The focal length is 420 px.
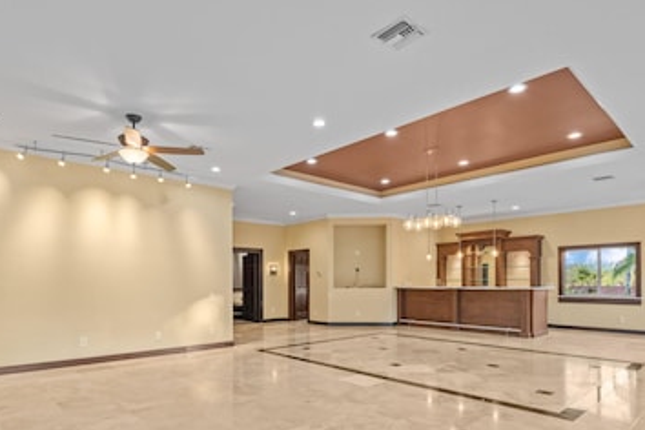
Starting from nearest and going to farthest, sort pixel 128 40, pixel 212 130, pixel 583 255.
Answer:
pixel 128 40 < pixel 212 130 < pixel 583 255

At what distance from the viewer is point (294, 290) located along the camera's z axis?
12198 mm

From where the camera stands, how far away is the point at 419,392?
4.36m

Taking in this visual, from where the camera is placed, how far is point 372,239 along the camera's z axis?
11.8m

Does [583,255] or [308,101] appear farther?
[583,255]

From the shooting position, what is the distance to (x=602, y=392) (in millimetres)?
4410

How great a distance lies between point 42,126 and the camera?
16.5 feet

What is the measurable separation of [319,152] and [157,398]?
12.5 ft

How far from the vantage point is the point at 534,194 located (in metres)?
8.81

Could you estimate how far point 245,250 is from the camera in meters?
11.5

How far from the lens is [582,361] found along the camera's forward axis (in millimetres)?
6145

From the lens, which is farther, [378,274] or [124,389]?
[378,274]

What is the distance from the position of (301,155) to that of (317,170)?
1.51 m

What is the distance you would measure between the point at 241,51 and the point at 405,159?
13.3 ft

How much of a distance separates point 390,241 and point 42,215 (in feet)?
26.0

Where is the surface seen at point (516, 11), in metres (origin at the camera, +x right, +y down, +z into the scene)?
(1.31, -1.33, 3.15)

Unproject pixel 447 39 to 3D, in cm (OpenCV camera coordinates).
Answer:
(93, -127, 345)

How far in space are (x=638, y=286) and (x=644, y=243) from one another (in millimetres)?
973

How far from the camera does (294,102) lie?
4.58 m

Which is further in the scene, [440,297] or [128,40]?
[440,297]

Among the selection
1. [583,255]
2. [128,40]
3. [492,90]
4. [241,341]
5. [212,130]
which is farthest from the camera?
[583,255]

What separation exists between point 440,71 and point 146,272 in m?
5.21

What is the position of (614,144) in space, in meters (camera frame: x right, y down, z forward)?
(4.12, -0.91, 6.31)
